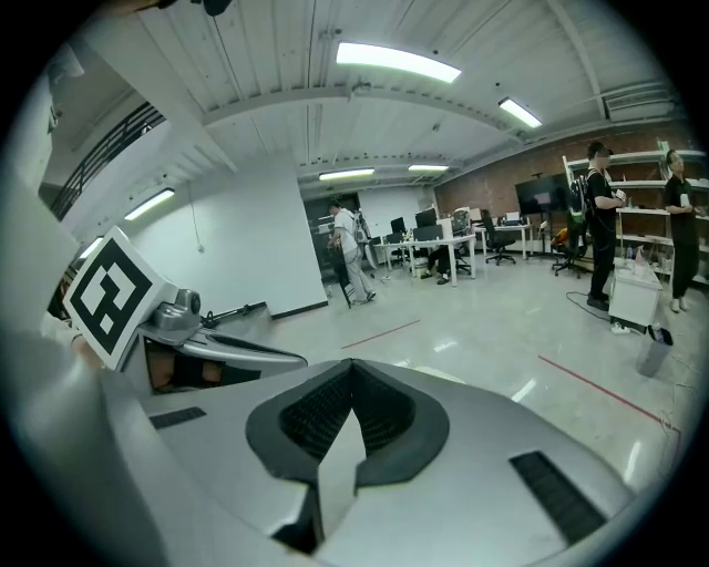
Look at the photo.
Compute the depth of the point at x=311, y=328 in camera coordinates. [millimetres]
About 2068 millimetres.
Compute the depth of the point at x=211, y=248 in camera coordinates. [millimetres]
About 2304 millimetres.
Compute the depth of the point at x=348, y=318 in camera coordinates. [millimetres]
About 2099 millimetres.
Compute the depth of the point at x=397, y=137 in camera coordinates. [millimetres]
About 2385 millimetres.
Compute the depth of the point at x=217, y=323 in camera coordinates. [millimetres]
About 2292 millimetres.
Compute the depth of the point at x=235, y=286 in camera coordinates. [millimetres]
About 2493 millimetres.
